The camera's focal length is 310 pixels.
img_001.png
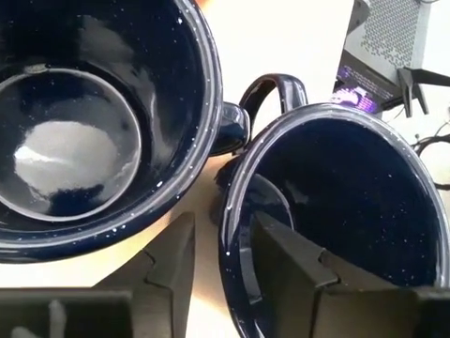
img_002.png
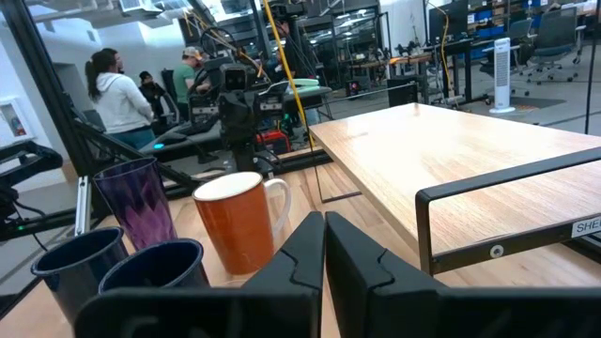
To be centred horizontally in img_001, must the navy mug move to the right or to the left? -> left
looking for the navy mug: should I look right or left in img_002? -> left
